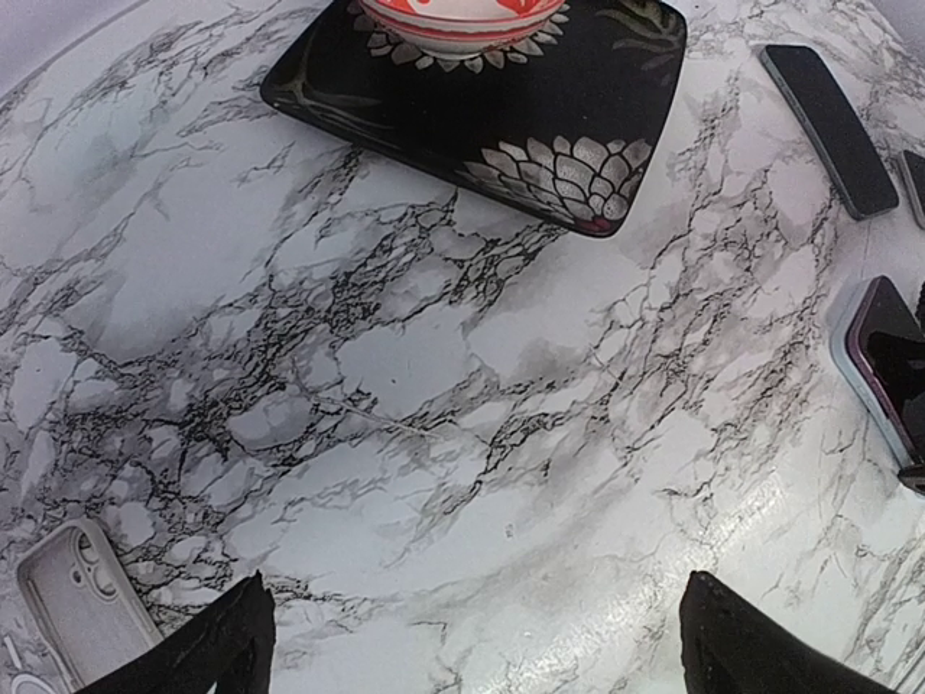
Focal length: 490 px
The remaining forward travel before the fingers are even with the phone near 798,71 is 26.7cm.
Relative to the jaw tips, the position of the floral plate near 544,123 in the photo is higher.
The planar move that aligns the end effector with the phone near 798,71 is 24.2cm to the right and 17.0cm up.
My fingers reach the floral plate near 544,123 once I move 3.6cm to the right, 10.0cm up and 19.6cm forward.
